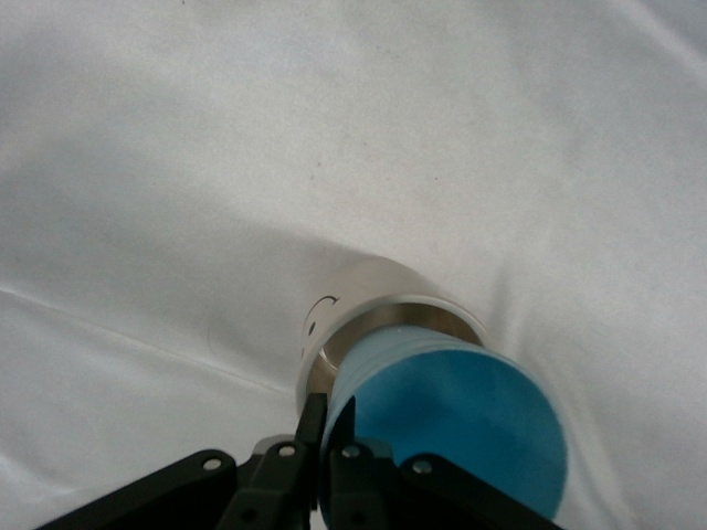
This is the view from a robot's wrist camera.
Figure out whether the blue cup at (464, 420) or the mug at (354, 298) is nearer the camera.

the blue cup

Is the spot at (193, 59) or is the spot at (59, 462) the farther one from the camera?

the spot at (59, 462)

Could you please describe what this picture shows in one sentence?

A black gripper holds the rim of a blue cup that overlaps the opening of a white cup with a metallic-looking interior, all above a pale, slightly creased cloth.

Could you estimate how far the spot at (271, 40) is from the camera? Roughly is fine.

9 inches

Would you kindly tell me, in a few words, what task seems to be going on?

Stacking or unstacking two cups

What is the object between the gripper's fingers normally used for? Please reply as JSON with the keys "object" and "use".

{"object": "cup", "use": "holding drinks"}

